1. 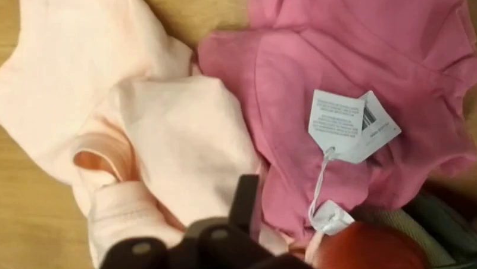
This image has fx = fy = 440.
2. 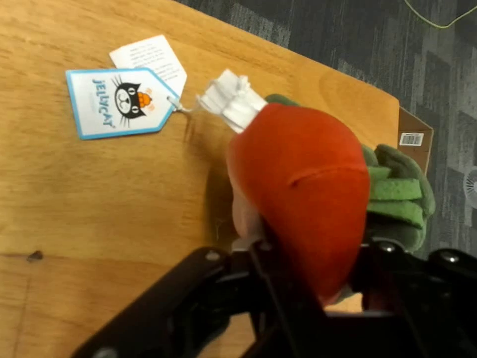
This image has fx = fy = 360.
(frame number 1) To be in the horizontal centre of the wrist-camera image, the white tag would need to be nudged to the left.
